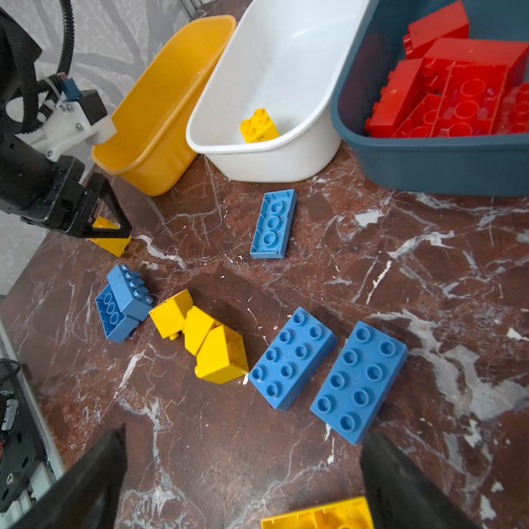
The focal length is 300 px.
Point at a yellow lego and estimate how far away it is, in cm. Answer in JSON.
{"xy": [257, 127], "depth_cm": 30.5}
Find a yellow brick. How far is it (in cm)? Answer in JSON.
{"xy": [167, 314], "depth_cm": 28.9}
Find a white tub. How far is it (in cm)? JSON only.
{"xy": [278, 68], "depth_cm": 39.5}
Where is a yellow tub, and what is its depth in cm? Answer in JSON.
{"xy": [147, 153], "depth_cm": 35.5}
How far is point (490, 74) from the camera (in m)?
0.194
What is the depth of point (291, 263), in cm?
27.0
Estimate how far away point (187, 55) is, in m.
0.477
